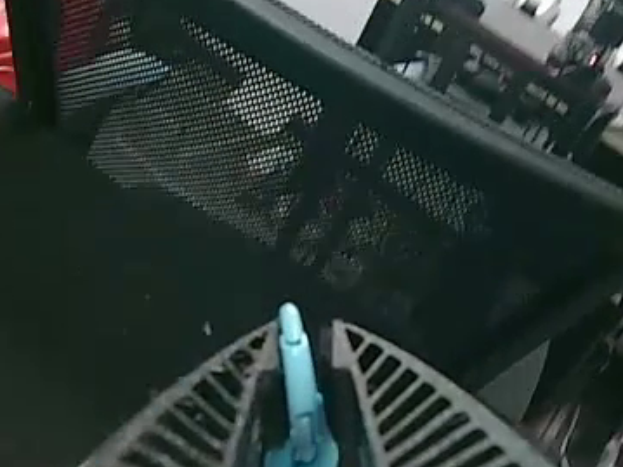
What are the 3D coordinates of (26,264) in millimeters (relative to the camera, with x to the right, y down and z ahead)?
(-176, 19, 503)

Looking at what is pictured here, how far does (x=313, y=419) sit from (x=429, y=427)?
0.087 ft

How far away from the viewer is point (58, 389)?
0.437 meters

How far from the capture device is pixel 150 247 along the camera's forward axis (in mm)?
567

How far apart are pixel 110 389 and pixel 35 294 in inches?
3.16

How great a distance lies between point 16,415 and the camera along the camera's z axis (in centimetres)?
41.3

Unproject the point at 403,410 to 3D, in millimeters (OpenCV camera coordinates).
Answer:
(12, 24, 106)

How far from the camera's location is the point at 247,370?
11.8 centimetres

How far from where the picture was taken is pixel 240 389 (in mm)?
112

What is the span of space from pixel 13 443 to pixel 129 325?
0.113 m

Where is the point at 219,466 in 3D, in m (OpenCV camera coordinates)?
(-0.011, 0.028, 0.097)

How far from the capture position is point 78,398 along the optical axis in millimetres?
439

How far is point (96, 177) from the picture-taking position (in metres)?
0.606

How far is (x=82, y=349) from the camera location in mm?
466

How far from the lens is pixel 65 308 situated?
48.6 centimetres

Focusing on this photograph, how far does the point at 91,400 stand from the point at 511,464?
0.382 meters

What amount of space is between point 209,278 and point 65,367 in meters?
0.140
